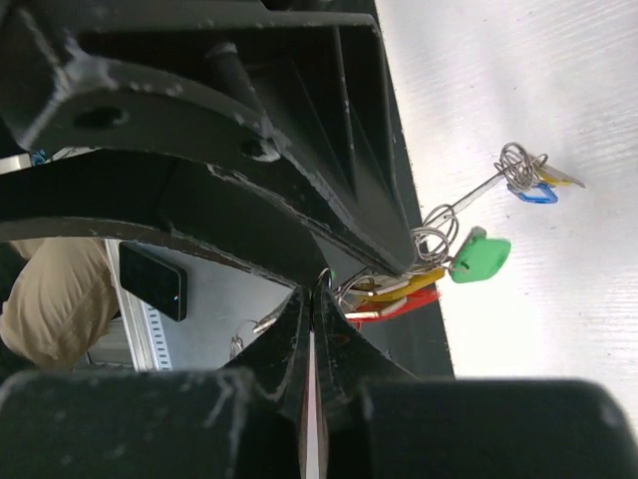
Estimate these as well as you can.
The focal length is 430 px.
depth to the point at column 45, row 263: 30.2 inches.
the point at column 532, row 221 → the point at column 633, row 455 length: 12.6 inches.
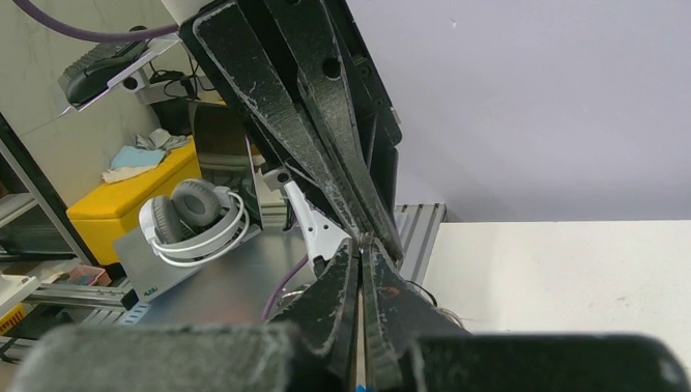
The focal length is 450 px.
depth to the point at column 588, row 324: 20.1 inches.
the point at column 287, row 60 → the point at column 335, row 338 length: 5.6 inches.
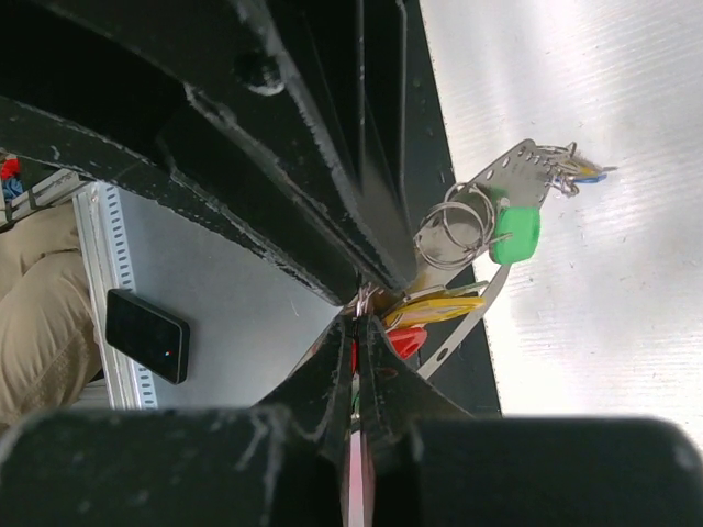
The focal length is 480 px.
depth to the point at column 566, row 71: 12.3 inches.
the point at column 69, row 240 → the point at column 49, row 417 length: 31.2 inches.
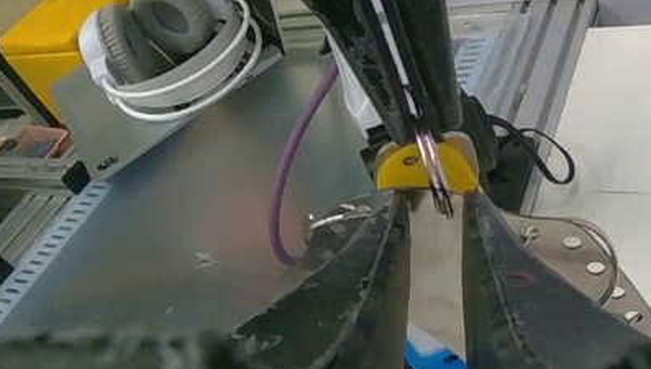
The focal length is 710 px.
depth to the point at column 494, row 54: 26.7 inches.
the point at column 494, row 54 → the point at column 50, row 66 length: 82.9 inches.
